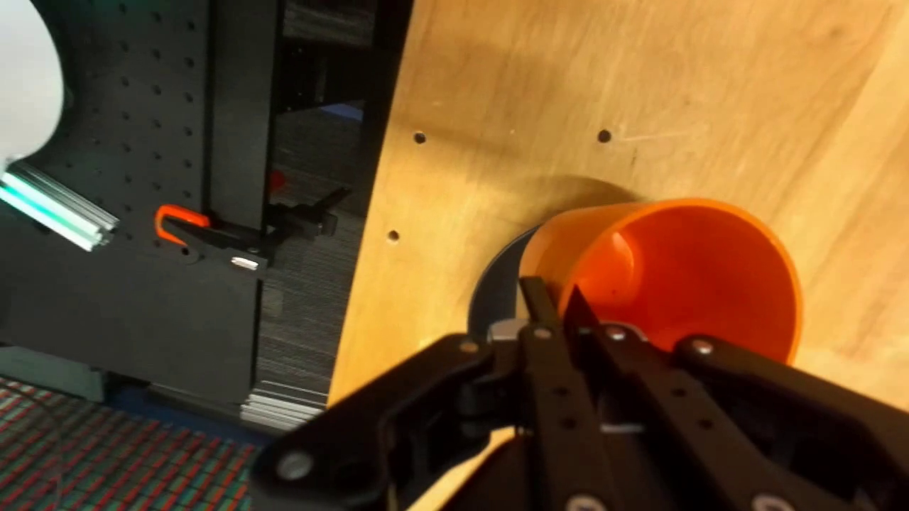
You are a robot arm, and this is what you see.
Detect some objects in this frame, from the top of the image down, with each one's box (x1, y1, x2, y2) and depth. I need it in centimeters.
- black perforated metal board: [0, 0, 281, 401]; 40.1 cm
- orange and black clamp: [155, 204, 274, 279]; 42.4 cm

